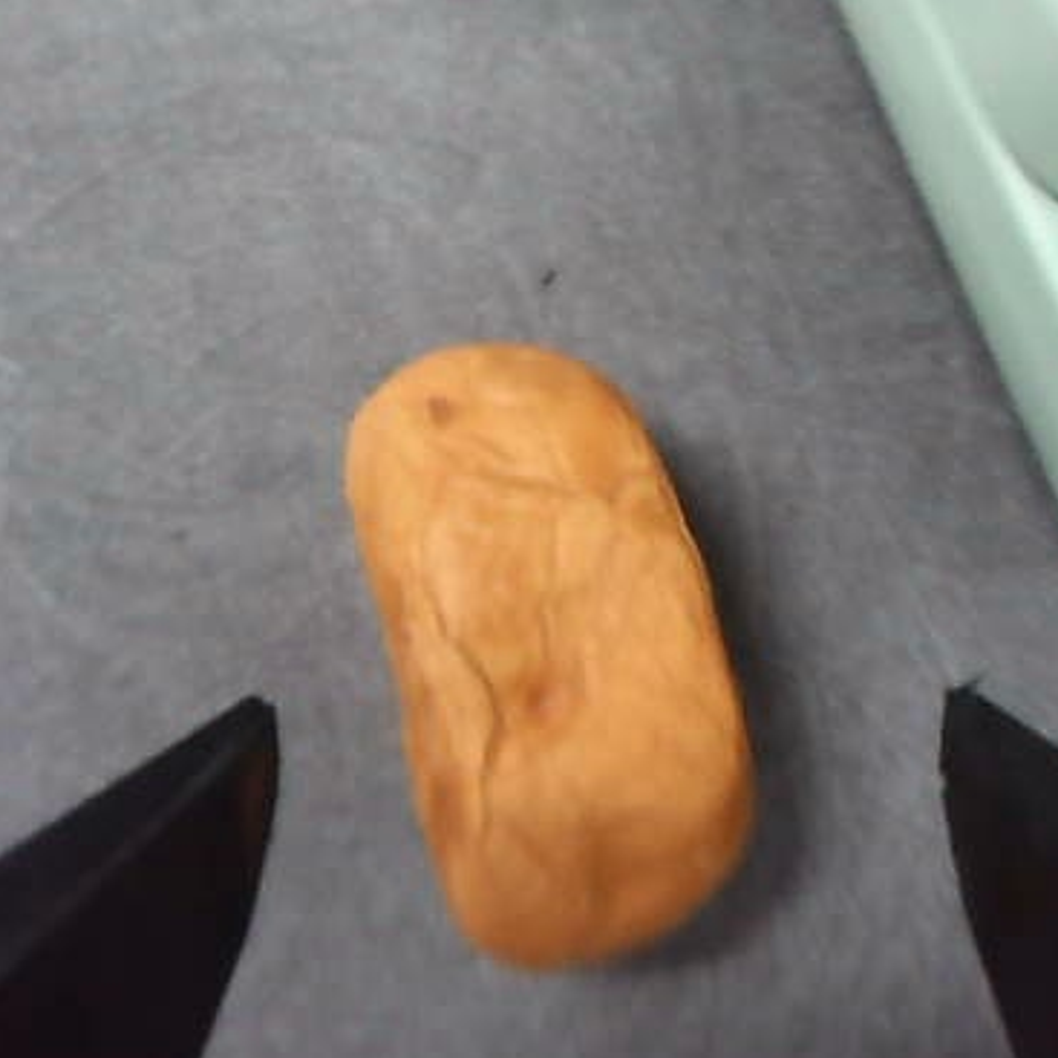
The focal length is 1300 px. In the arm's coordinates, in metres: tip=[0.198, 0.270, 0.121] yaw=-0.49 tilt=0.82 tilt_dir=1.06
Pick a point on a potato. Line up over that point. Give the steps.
Potato: pixel (549, 650)
Where the gripper would land: (599, 818)
Offset right in the picture ≈ -0.008 m
Offset up in the picture ≈ 0.021 m
Picture right, in the arm's axes = (cos(yaw), sin(yaw)) = (cos(-0.49), sin(-0.49)) = (0.882, -0.471)
Picture up, in the arm's axes = (-sin(yaw), cos(yaw)) = (0.471, 0.882)
Move = offset right · picture right + offset up · picture up = -0.008 · (0.882, -0.471) + 0.021 · (0.471, 0.882) = (0.003, 0.022) m
Target = tip + move = (0.198, 0.270) + (0.003, 0.022) = (0.201, 0.292) m
Length of the move = √(0.003² + 0.022²) = 0.022 m
Lined up before moving (within 0.02 m)? 0.022 ≥ 0.02, so no
